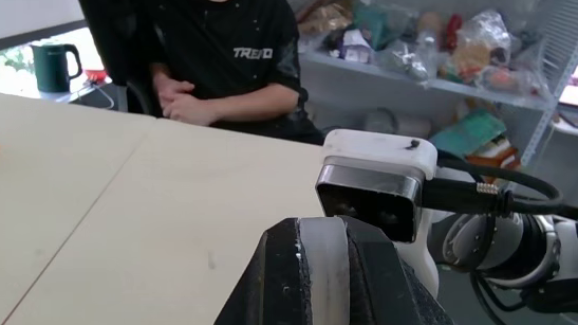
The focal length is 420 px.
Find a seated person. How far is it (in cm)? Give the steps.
Location: (218, 44)
Endpoints: (142, 70), (299, 33)
Size in the image = √((299 − 142)² + (70 − 33)²) = 161 px
Actual size ≈ 40.6 cm
Distance = focal length × actual size / size in the image = 420 × 40.6 / 161 = 105.9 cm
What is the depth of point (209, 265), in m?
0.417
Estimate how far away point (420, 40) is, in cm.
149.3
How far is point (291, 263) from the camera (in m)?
0.075
